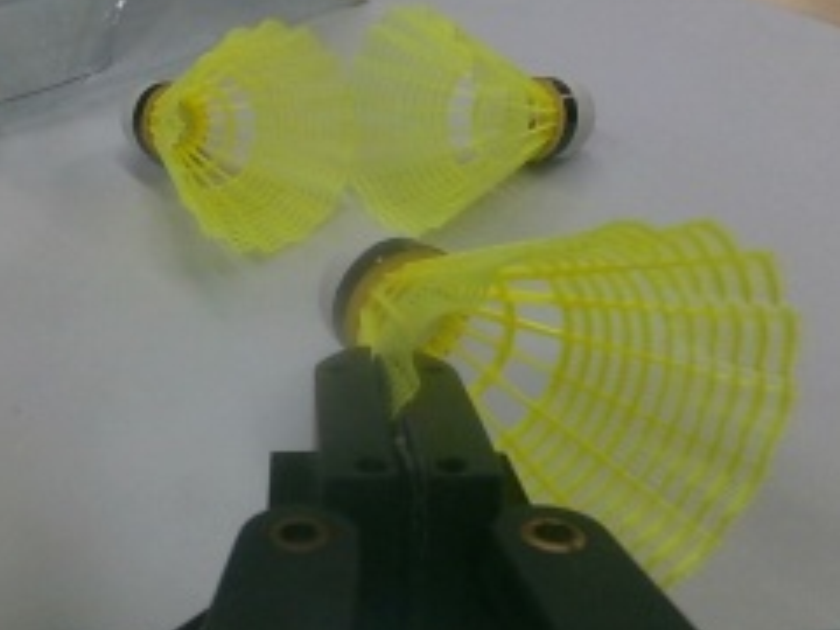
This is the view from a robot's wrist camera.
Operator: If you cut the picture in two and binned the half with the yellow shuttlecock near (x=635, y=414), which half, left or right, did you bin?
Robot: Right.
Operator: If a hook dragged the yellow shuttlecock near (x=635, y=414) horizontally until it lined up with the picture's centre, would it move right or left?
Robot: Left.
